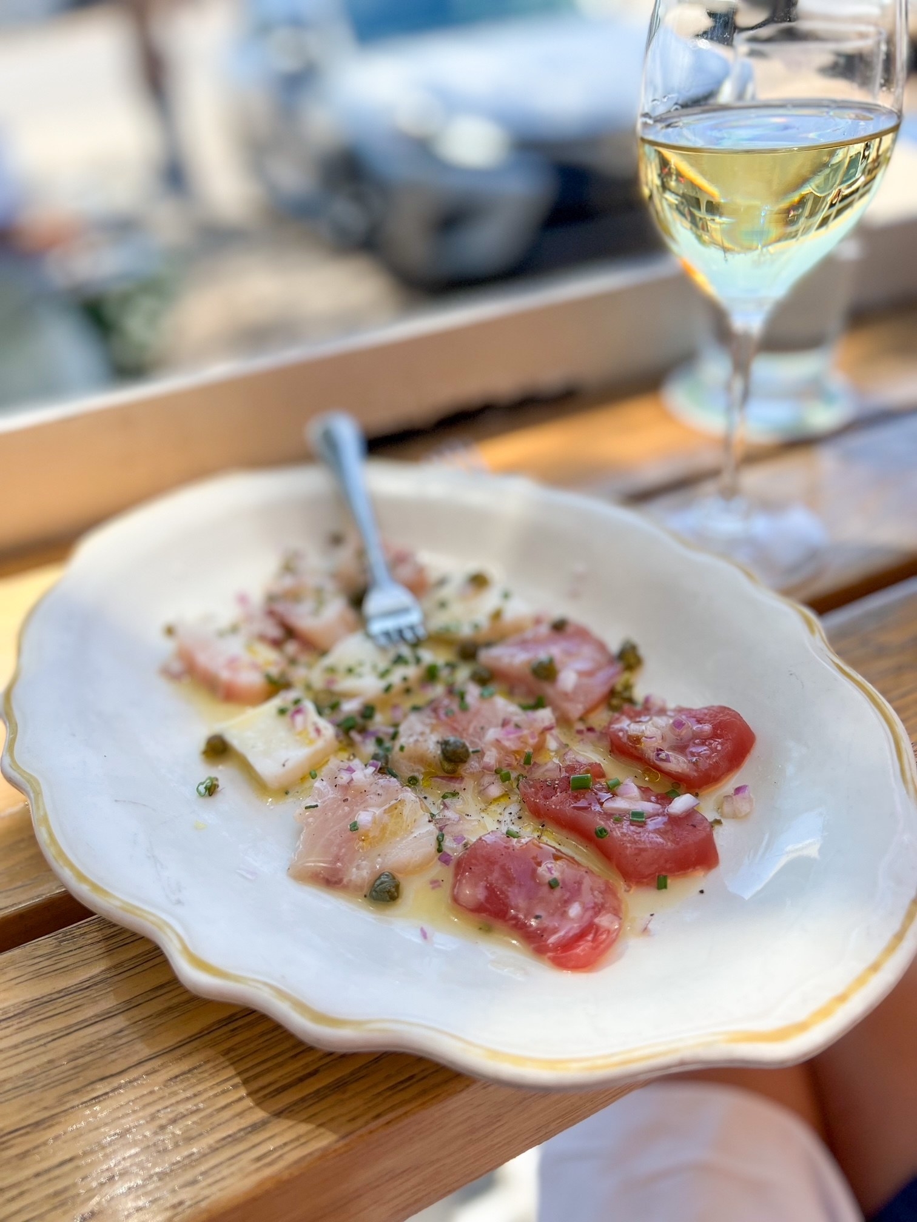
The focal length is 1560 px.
The distance of the wine glass stem near (737, 403) from the pink tuna slice near (618, 825) is about 18.3cm.
The camera is separated from the surface at (455, 912) by 42.5cm.
In this image, the depth of the pink tuna slice near (618, 825) is roughly 43.5cm.
The scene depth at the fish crudo is 46.4cm.
